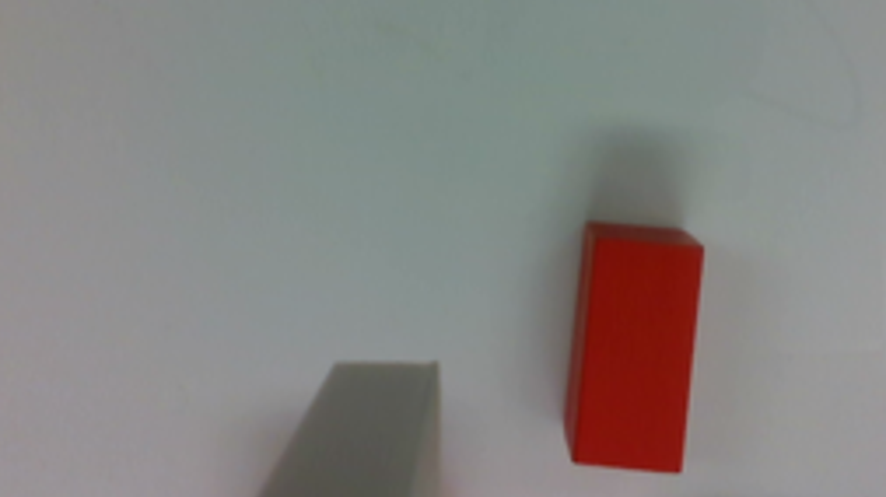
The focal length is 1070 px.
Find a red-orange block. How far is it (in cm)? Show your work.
Pixel: (639, 274)
Endpoints: (621, 467), (645, 230)
Span in pixels = sqrt((645 - 621)**2 + (467 - 230)**2) = 238 px
True span ~ 6.1 cm
Distance from the camera = focal length * true span / span in pixels = 1070 * 6.1 / 238 = 27.4 cm
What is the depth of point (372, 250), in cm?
30.3
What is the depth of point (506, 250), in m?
0.30
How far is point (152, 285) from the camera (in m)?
0.30
